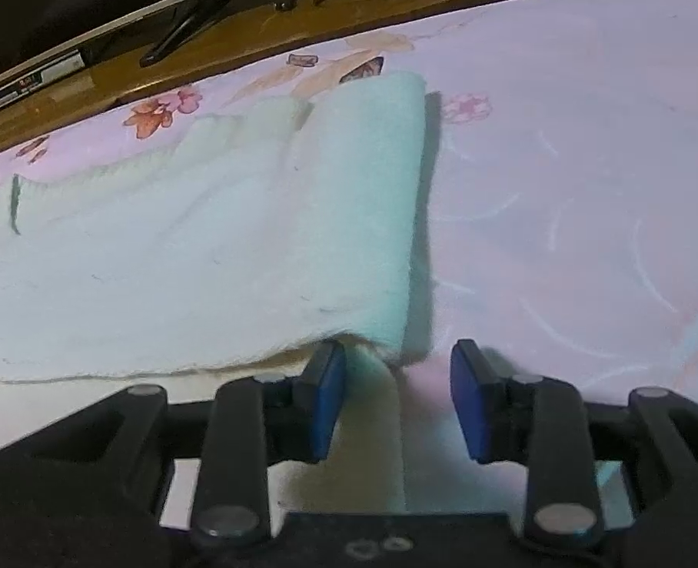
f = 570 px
Compare the depth of the spot at pixel column 688, row 182 and the spot at pixel column 595, row 43. Which is farther? That would be the spot at pixel column 595, row 43.
Estimate depth: the spot at pixel column 540, row 64. In inches, please. The camera is 10.4 inches from the spot at pixel column 540, row 64.
Compute the depth of the spot at pixel column 622, row 255 in camera coordinates. In inches, please. Somewhere near 6.4 inches.
Please identify which of the spot at pixel column 662, row 125 and the spot at pixel column 640, row 57 is nearest the camera. That would be the spot at pixel column 662, row 125.
The spot at pixel column 387, row 135 closer than 5.4 inches to the lens? no
Based on this photo, what's the distance between the spot at pixel column 540, row 64 and the spot at pixel column 662, row 125? In inches, please. Just about 3.3 inches.
From the spot at pixel column 622, row 255, how far is the spot at pixel column 387, row 135? In inches, please. About 4.4 inches apart.
